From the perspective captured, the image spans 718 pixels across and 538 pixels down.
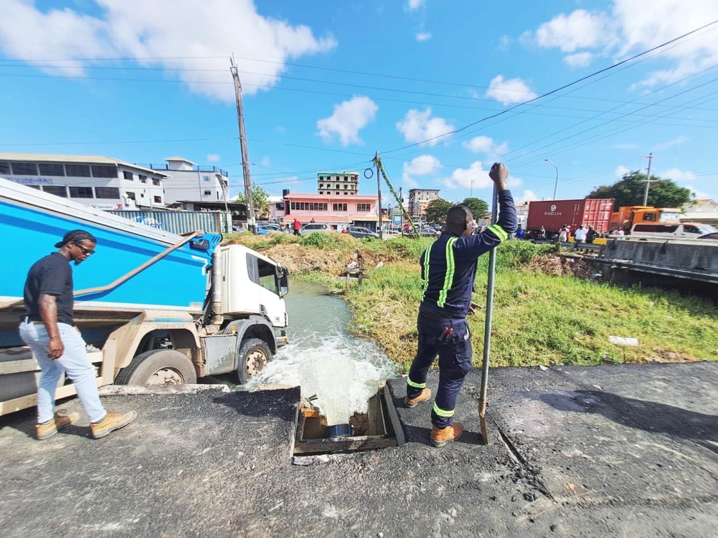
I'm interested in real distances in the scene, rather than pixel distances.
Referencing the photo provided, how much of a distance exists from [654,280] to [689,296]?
4.58 ft

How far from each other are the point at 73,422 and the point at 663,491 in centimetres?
454

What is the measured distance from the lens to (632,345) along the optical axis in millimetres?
5266

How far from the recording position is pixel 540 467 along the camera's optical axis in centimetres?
212

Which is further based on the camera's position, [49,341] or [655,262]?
[655,262]

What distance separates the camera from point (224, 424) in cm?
257

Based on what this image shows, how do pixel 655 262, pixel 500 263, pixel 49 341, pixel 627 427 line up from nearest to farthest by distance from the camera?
1. pixel 49 341
2. pixel 627 427
3. pixel 655 262
4. pixel 500 263

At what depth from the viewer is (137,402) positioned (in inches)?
113

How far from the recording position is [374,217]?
146ft

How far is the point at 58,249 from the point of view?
2.60 meters

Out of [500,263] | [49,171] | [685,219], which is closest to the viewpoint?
[500,263]

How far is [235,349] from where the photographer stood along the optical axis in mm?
4211

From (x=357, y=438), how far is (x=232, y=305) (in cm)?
278

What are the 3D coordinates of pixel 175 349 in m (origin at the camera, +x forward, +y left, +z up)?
(3.68, 2.33, -1.03)

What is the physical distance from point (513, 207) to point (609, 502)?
81.2 inches

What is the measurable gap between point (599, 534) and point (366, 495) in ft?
4.41

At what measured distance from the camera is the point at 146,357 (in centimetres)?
324

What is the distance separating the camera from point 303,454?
247 cm

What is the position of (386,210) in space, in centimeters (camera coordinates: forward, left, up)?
(6850, -643, 1392)

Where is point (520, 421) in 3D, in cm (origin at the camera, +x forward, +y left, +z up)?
(267, -149, -140)

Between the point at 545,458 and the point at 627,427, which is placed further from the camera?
the point at 627,427

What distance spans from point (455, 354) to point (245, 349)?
3352 millimetres
